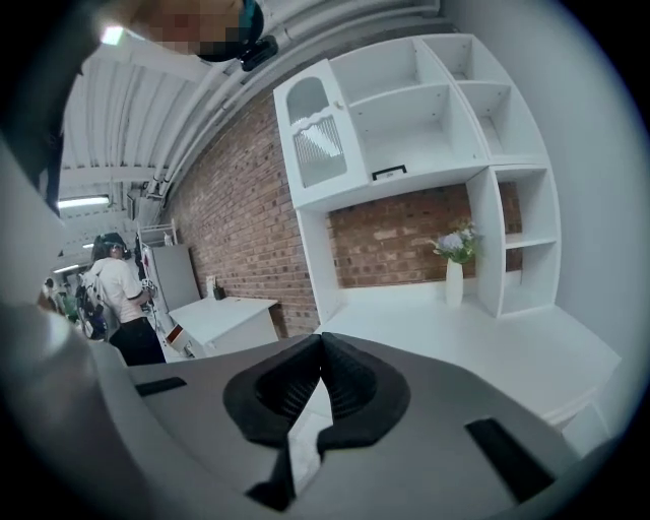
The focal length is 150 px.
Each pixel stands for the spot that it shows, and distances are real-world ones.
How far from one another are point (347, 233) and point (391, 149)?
469 millimetres

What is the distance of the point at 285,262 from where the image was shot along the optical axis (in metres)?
1.057

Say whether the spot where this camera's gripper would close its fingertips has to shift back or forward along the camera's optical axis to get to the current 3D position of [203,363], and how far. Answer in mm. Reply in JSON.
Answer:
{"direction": "back", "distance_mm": 48}

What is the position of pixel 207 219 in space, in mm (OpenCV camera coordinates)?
(-1293, -390, 1457)

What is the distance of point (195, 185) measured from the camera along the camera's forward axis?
4.965ft

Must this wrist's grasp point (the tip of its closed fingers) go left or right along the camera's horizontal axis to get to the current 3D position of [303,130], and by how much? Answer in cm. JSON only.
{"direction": "left", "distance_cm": 7.3}

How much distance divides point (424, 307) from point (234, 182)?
160.4 cm

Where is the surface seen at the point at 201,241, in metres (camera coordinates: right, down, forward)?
(-1.503, -0.168, 1.601)

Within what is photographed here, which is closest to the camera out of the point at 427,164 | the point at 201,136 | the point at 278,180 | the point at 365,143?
the point at 427,164

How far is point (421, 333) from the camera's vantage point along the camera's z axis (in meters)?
0.432

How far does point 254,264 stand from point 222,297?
65.0 cm

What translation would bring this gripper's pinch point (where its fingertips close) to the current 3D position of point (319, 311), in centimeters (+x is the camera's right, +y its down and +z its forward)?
(-1.1, 18.8, 52.6)

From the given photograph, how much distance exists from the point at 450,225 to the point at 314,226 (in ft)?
2.112

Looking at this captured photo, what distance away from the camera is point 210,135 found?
4.015 feet

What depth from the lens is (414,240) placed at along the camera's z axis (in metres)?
0.685

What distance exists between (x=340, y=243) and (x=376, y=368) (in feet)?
2.637

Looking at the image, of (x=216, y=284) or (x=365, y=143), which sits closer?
(x=365, y=143)

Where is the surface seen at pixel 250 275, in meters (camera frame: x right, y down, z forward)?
(-0.639, 0.182, 1.261)

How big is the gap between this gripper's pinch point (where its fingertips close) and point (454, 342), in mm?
505

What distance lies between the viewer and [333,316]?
2.260ft

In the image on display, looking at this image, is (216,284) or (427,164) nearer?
(427,164)

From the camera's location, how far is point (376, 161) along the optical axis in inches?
25.03

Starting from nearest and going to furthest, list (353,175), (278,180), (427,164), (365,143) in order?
(353,175)
(427,164)
(365,143)
(278,180)

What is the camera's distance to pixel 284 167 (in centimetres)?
92.3

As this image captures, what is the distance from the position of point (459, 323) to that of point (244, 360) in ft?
2.103

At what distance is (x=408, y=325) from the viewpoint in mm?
496

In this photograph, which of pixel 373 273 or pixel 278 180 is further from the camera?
pixel 278 180
